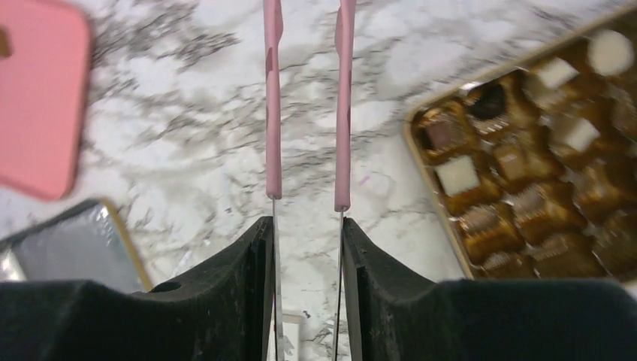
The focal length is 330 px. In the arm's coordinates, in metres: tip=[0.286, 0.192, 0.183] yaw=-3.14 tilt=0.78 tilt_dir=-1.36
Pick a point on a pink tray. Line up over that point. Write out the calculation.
Pink tray: pixel (45, 68)
Spot straight below the gripper: (352, 182)
Offset right in the image: about -0.339 m
Offset up in the image: about 0.124 m
Image right, in the arm's axes = (cos(yaw), sin(yaw)) = (cos(-3.14), sin(-3.14)) = (-1.000, -0.002)
Image up, in the arm's axes = (-sin(yaw), cos(yaw)) = (0.002, -1.000)
Move = offset right * image right + offset up * image up = -0.339 * (-1.000, -0.002) + 0.124 * (0.002, -1.000) = (0.339, -0.123) m
Goal = tip + move = (0.286, 0.192) + (0.339, -0.123) = (0.625, 0.069) m
Length of the move = sqrt(0.339^2 + (-0.123)^2) = 0.361 m
Lined up before moving (within 0.02 m)? 0.361 >= 0.02, so no
